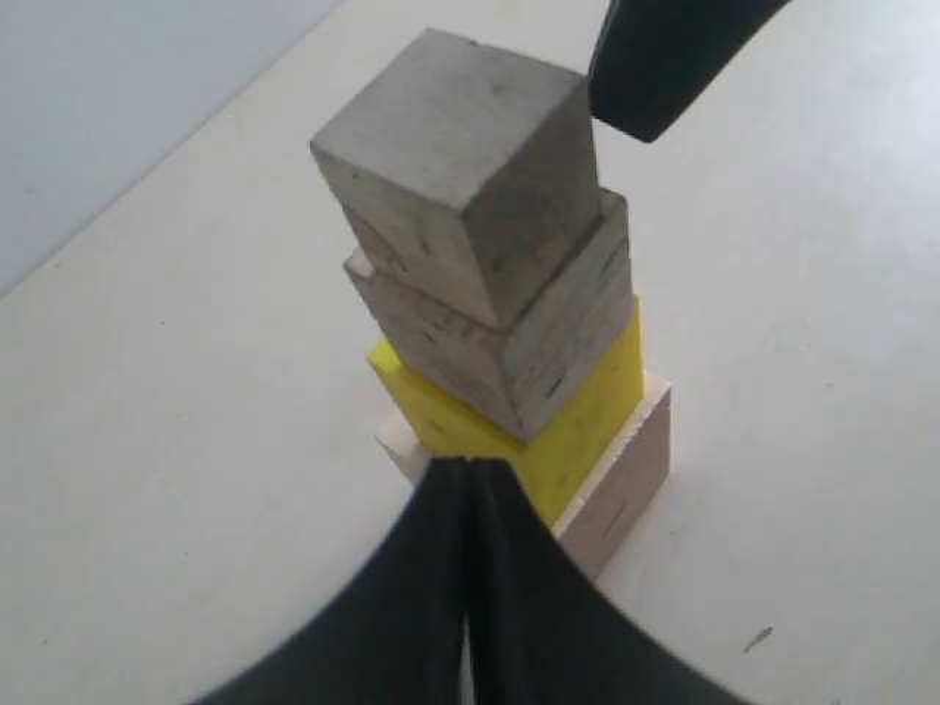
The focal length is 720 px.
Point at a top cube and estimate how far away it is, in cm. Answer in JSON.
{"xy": [458, 165], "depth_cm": 12.9}
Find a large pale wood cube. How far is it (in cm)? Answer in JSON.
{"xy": [517, 375], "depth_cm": 16.8}
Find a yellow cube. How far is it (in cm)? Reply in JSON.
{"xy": [552, 463], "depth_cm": 21.3}
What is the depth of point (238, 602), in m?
0.332
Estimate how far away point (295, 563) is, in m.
0.336
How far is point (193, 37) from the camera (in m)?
0.509
